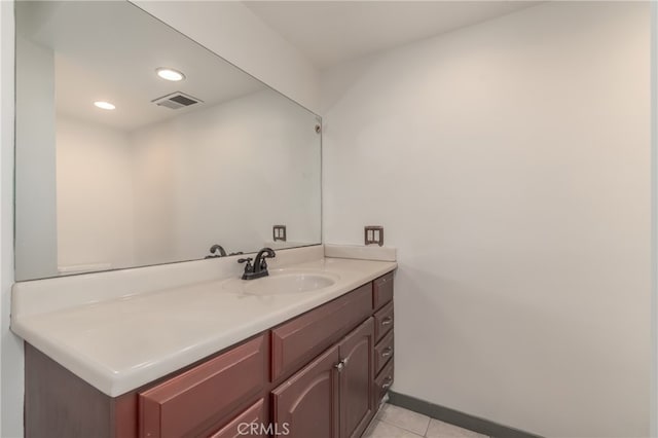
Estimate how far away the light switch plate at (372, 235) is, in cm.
177.7
